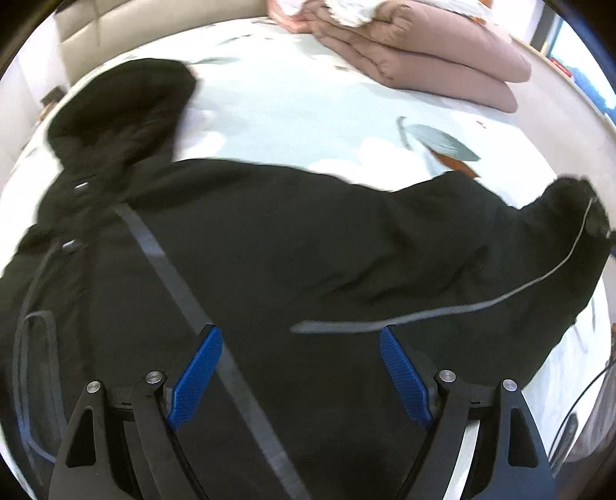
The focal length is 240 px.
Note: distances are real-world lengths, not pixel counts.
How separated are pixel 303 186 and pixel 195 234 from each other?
0.310ft

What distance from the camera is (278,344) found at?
0.144 metres

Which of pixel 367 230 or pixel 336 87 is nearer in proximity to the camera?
pixel 367 230

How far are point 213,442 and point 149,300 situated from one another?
10.8cm

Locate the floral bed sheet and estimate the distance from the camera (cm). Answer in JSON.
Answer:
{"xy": [308, 107], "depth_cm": 28.2}

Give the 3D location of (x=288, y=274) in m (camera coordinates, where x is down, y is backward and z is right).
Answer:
(0.008, -0.163, -0.011)

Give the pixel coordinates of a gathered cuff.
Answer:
(577,207)

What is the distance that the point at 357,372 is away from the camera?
14.1 centimetres

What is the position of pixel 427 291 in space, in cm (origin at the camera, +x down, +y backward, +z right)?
(2.3, -17.1, 9.9)

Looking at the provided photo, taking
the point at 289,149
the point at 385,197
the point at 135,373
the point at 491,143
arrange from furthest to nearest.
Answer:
the point at 491,143, the point at 289,149, the point at 385,197, the point at 135,373

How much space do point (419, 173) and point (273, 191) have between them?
17.7 centimetres

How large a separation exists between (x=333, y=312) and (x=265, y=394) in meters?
0.070

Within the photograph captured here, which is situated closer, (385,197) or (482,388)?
(482,388)

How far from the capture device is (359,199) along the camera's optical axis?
7.45 inches

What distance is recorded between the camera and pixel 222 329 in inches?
5.64

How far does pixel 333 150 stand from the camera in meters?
0.243

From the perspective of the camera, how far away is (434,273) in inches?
6.69

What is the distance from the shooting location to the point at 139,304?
14.3cm

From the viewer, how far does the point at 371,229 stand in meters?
0.181

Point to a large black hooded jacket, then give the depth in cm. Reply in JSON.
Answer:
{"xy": [269, 249], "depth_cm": 16.7}
